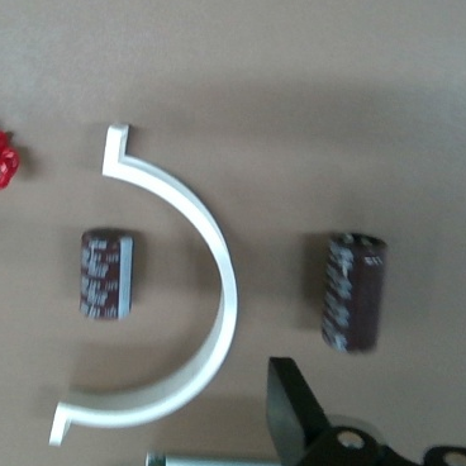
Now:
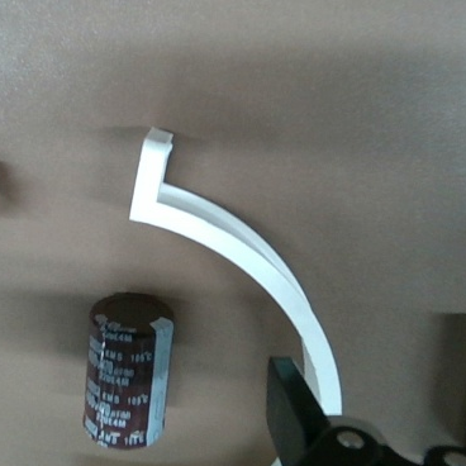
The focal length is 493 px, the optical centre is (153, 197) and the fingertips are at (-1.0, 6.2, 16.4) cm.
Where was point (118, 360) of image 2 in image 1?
[99, 260]
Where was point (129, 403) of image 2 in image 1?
[106, 288]
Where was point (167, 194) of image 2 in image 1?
[126, 161]
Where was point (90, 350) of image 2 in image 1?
[82, 257]
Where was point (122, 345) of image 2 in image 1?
[100, 250]
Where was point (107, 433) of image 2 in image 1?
[93, 310]
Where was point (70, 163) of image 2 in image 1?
[67, 146]
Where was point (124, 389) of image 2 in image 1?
[103, 279]
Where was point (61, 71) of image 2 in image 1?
[61, 90]
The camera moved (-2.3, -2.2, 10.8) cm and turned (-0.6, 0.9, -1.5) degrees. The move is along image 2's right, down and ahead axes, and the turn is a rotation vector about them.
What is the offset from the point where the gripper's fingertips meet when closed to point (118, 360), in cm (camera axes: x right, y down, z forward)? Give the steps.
Same point in image 1: (99, 260)
Lens distortion: small
With the camera's turn undone = (99, 260) rotated by (0.6, -0.9, 1.5) degrees = (90, 253)
Parallax in y = 253 − 360 = -107 px
Pixels from centre = 253 − 197 = 56 px
Depth = (focal length × move down − pixels from centre × move ahead) ÷ parallax = (493 × (-2.2) − 56 × 10.8) ÷ (-107) = (-1084.6 − 604.8) ÷ (-107) = -1689.4 ÷ (-107) = 15.8 cm
Right of the camera = (x − centre x) × depth ÷ focal length = (118 − 153) × 15.8 ÷ 493 = -1.1 cm
Down from the camera = (y − centre y) × depth ÷ focal length = (360 − 197) × 15.8 ÷ 493 = 5.2 cm
Offset = (right, down, depth) − fingertips = (-1.1, 5.2, 15.8) − (-1.0, 6.2, 16.4) = (-0.1, -1.0, -0.6) cm
Between the fingers? maybe
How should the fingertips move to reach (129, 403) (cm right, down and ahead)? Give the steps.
Same point in image 1: (106, 288)
Lens distortion: small
With the camera's turn undone = (106, 288) rotated by (0.6, -0.9, 1.5) degrees = (96, 281)
Parallax in y = 281 − 403 = -122 px
Pixels from centre = 281 − 197 = 84 px
Depth = (focal length × move down − pixels from centre × move ahead) ÷ parallax = (493 × (-2.2) − 84 × 10.8) ÷ (-122) = (-1084.6 − 907.2) ÷ (-122) = -1991.8 ÷ (-122) = 16.3 cm
Right of the camera = (x − centre x) × depth ÷ focal length = (129 − 153) × 16.3 ÷ 493 = -0.8 cm
Down from the camera = (y − centre y) × depth ÷ focal length = (403 − 197) × 16.3 ÷ 493 = 6.8 cm
Offset = (right, down, depth) − fingertips = (-0.8, 6.8, 16.3) − (-1.0, 6.2, 16.4) = (0.2, 0.6, -0.1) cm
Between the fingers? yes
